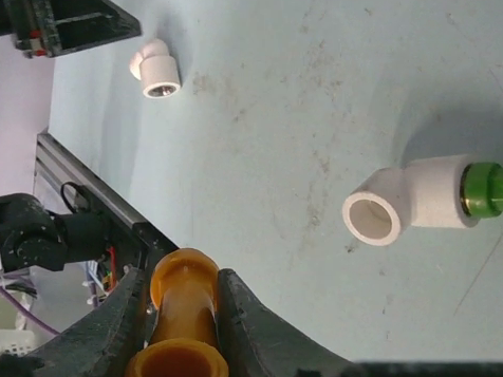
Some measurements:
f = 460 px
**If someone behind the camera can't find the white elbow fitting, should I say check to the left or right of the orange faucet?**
Right.

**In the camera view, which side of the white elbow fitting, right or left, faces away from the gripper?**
Right.

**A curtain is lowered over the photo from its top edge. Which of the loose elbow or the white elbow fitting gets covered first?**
The loose elbow.

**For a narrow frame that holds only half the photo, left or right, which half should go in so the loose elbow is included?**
Left.

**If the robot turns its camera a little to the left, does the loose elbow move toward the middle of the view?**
Yes.

